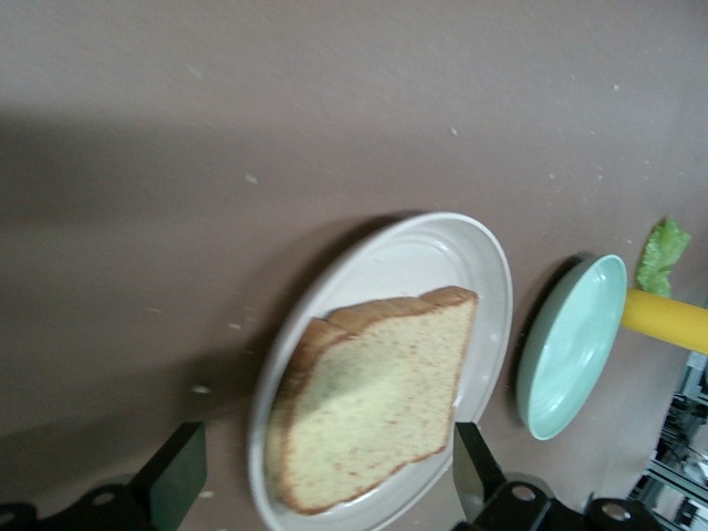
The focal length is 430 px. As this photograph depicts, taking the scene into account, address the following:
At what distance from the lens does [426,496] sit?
357mm

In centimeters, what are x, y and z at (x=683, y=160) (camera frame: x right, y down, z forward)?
(44.7, -15.0, 58.4)

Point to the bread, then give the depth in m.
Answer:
[376, 398], 0.225 m

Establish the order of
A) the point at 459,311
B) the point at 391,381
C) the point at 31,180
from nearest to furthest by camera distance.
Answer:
the point at 31,180
the point at 391,381
the point at 459,311

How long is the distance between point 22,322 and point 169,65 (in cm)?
9.5

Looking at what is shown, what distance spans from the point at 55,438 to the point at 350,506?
16.6 centimetres

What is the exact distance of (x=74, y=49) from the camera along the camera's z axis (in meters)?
0.123

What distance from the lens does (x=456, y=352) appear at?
263 millimetres

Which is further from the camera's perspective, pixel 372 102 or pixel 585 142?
pixel 585 142

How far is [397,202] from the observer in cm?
23.0

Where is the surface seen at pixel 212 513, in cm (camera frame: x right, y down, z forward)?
(-7.1, 12.0, 20.9)

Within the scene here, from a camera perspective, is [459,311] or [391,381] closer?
[391,381]

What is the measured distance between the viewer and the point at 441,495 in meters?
0.377

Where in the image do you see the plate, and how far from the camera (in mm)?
[487, 256], 272 mm

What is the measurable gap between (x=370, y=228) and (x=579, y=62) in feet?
0.744

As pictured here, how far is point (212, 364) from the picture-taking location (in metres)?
0.184

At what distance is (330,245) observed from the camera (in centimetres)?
20.7

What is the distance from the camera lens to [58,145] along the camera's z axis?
127 mm

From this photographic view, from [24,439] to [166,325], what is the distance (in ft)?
0.186
